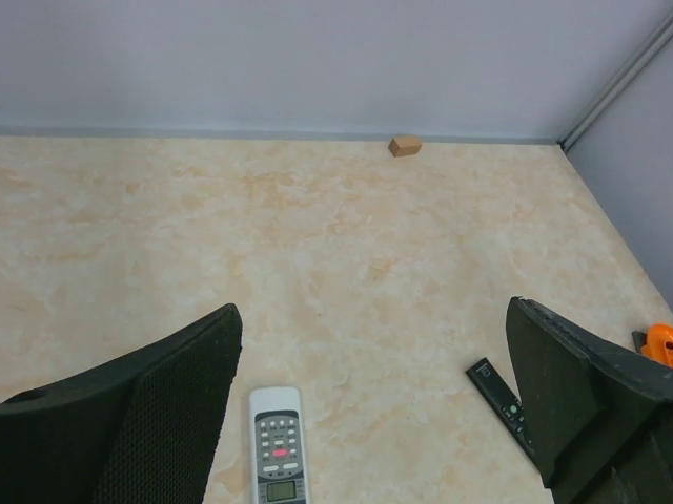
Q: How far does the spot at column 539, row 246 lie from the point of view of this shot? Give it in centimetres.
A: 76.0cm
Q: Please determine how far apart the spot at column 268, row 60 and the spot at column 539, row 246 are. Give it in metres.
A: 0.528m
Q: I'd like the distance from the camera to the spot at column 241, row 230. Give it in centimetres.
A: 61.4cm
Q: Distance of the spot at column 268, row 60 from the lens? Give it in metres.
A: 0.632m
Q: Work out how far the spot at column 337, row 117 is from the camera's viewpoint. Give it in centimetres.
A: 75.4cm
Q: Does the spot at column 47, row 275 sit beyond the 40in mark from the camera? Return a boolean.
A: false
